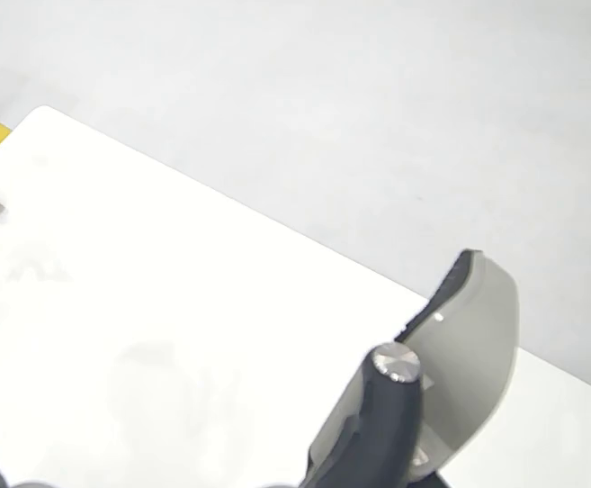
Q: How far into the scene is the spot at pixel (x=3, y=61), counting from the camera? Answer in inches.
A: 79.3in.
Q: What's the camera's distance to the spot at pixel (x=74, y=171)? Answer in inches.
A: 23.1in.
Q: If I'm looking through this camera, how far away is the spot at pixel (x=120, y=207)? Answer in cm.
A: 53.6cm.
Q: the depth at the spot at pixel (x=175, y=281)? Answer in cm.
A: 46.9cm.
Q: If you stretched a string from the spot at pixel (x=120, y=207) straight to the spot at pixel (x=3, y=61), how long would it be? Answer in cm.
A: 224.7cm.
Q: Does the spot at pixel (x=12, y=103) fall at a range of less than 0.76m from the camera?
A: No.
